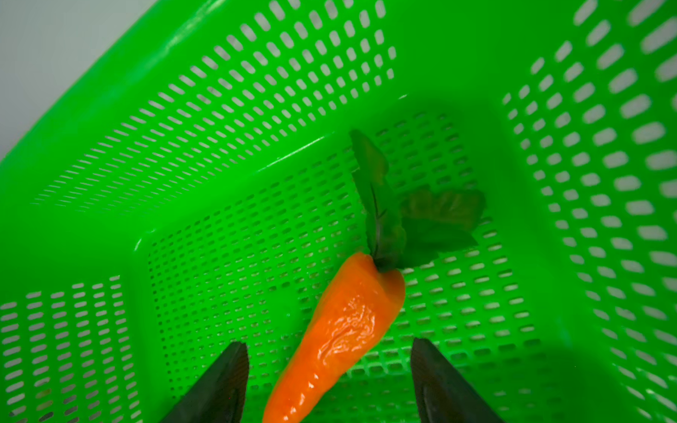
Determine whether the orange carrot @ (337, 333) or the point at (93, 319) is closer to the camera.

the orange carrot @ (337, 333)

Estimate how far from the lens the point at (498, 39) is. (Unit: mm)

113mm

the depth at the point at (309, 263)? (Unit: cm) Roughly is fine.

18cm

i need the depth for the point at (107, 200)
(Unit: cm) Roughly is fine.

19cm

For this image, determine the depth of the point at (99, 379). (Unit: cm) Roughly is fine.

20cm

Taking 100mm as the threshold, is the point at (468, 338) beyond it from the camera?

yes

